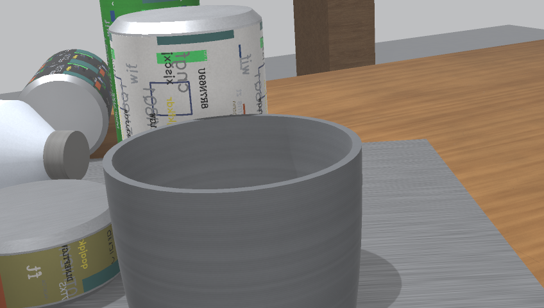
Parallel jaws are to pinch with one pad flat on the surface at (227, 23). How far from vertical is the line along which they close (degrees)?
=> 45 deg
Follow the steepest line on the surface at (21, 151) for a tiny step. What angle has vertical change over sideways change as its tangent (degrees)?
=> 71 deg
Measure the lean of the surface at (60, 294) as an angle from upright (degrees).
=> 0 deg
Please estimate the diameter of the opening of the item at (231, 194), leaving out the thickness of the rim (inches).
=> 3.2 inches
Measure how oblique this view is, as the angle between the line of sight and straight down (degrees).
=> 72 deg
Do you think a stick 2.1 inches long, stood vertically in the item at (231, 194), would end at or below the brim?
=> Yes
